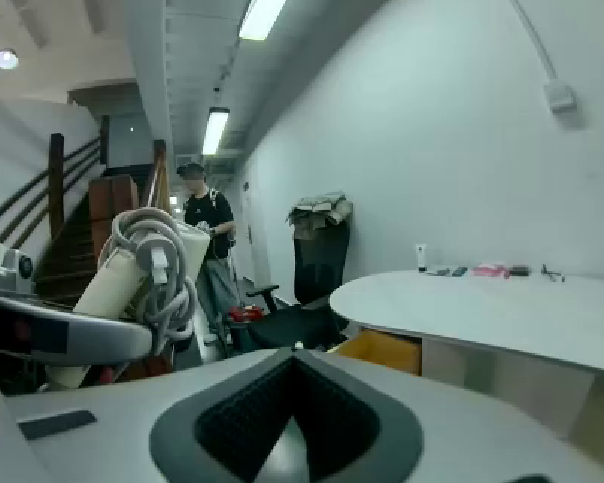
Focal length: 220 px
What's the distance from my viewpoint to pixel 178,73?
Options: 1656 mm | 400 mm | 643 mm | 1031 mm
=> 1656 mm
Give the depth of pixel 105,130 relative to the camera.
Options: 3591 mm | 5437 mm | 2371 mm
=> 3591 mm
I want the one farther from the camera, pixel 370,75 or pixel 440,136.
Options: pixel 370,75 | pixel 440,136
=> pixel 370,75
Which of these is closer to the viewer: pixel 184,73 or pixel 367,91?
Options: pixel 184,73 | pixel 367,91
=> pixel 367,91
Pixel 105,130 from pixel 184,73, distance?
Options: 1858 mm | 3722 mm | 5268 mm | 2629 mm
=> 3722 mm
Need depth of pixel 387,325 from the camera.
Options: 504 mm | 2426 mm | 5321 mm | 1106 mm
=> 504 mm
